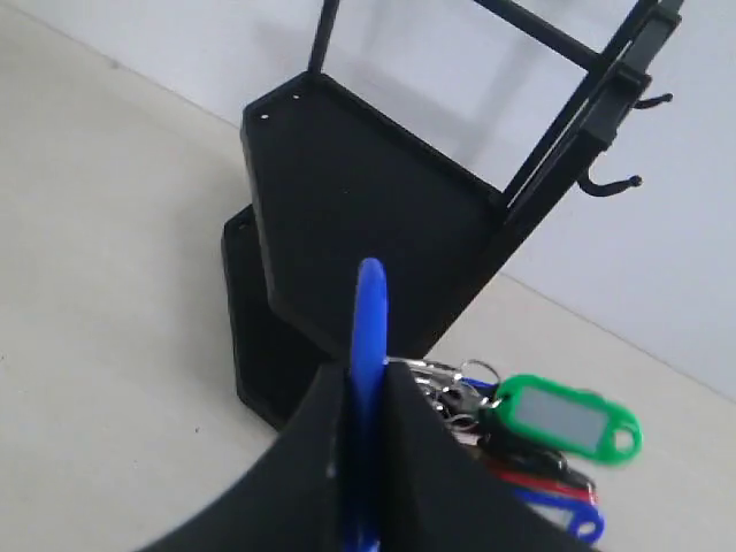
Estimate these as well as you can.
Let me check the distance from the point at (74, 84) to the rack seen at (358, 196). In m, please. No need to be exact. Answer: 0.45
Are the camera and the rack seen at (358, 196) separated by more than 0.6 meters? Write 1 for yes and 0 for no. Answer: 0
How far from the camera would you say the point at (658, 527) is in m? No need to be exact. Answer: 0.56
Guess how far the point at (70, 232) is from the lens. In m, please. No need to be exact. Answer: 0.57
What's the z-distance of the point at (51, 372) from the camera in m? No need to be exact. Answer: 0.48
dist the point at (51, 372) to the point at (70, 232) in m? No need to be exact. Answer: 0.15
